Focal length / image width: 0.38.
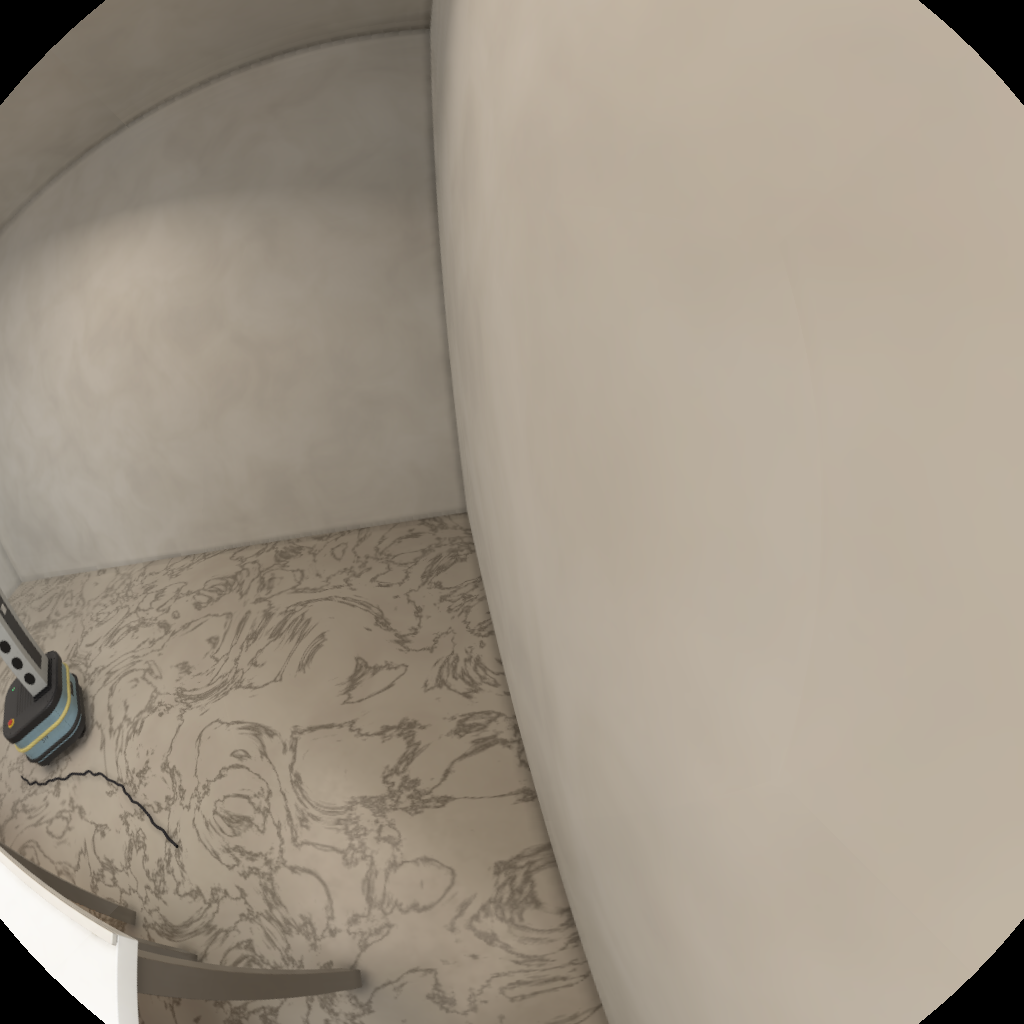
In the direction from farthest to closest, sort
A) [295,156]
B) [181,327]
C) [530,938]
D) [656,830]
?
[181,327] → [295,156] → [530,938] → [656,830]

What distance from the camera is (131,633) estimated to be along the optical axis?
1.267 meters

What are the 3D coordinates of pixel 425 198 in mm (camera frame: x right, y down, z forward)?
(-384, -1393, 1334)

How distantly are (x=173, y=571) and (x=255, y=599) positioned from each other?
2.785 ft

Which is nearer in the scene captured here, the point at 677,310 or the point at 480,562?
the point at 677,310

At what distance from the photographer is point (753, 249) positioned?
7.1cm

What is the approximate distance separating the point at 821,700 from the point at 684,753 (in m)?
0.092

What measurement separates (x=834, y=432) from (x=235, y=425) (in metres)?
2.191

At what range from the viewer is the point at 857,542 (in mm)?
61

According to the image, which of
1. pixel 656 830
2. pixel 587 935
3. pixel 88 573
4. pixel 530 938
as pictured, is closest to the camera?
pixel 656 830

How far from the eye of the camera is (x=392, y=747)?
0.973 metres

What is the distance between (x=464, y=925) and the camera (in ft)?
1.734

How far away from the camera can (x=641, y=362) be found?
0.467 ft

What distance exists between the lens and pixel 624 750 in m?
0.214

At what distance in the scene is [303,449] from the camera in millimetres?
1782

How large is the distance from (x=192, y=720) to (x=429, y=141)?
2.552 meters

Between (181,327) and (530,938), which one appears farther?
(181,327)

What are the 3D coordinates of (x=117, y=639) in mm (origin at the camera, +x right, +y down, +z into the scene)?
(-2025, 655, 1215)

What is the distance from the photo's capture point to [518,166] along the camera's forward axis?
22.9 centimetres

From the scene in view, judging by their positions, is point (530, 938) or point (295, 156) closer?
point (530, 938)

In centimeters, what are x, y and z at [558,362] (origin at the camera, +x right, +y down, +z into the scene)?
(3.0, -9.7, 24.2)

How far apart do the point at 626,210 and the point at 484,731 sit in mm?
1188

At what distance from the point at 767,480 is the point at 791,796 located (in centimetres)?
9.5
